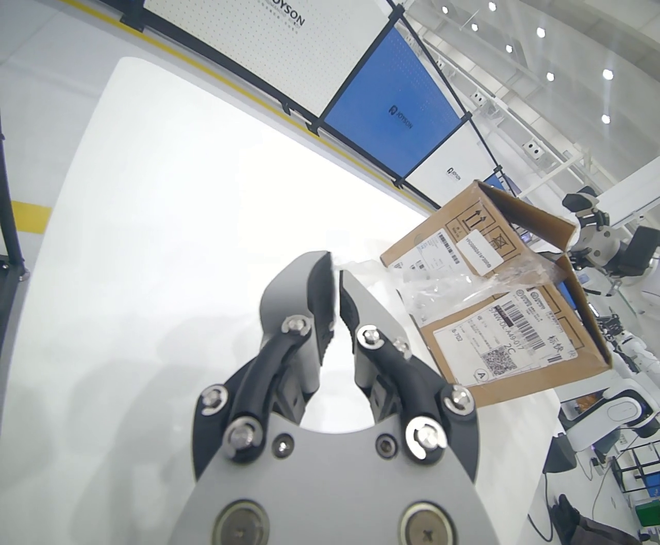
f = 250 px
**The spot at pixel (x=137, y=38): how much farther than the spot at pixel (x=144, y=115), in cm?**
112.5 cm.

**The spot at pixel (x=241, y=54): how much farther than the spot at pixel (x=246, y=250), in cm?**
153.7 cm.

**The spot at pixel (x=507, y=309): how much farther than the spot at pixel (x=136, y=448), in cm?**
16.2 cm.

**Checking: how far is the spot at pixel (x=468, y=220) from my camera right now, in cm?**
30.2 cm.

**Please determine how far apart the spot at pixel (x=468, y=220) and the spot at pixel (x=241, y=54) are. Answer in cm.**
231.7 cm.

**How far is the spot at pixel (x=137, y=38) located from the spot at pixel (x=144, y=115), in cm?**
199.1 cm.

